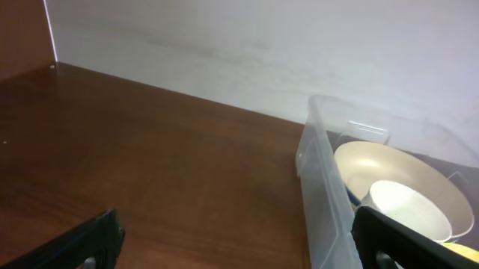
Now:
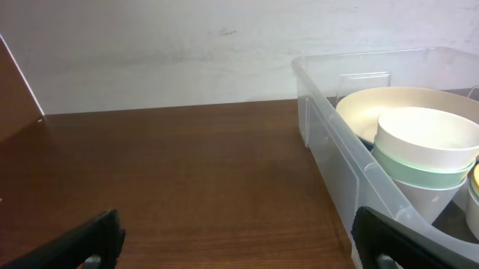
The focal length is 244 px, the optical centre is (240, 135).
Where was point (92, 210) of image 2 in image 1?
[90, 179]
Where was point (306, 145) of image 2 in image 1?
[298, 174]
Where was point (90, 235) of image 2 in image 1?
on the gripper
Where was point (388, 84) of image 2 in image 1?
[386, 142]
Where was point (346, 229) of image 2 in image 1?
[312, 265]
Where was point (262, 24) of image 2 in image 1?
[292, 47]
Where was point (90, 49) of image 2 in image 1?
[122, 16]
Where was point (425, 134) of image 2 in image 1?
[404, 212]
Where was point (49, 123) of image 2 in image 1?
[60, 73]
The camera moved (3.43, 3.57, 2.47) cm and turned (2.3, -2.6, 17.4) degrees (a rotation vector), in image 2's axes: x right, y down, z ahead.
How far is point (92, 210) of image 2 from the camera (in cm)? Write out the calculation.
In image 1: (90, 179)
Lens distortion: small
Corrected for the turn = (90, 179) rotated by (-2.3, 2.6, -17.4) degrees = (124, 229)
Shift in x = 124 - 92 = 32 px
Pixels from centre = 124 - 240 = -116 px
Depth = (focal length * move right - pixels from centre * move ahead) / shift = (244 * 3.43 - (-116) * 2.47) / 32 = (836.92 - (-286.52)) / 32 = 1123.44 / 32 = 35.1 cm
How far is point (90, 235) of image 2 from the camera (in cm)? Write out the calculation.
In image 1: it moves with the camera, so can't triangulate
Depth by eye ≈ 7.5 cm
